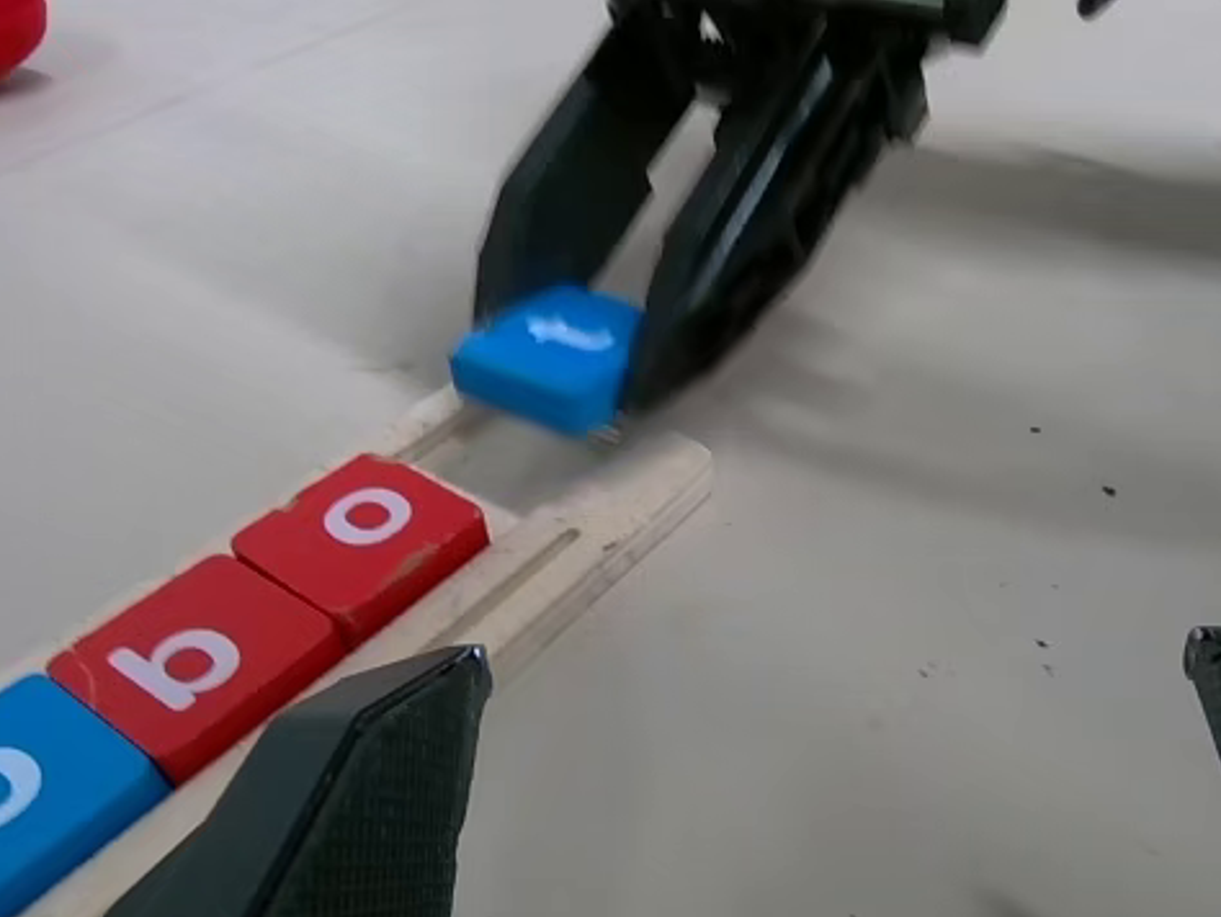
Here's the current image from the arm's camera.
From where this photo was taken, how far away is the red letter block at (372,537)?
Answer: Depth: 168 millimeters.
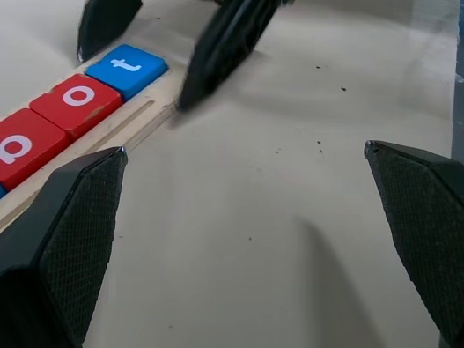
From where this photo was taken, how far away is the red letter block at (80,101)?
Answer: Depth: 161 millimeters.
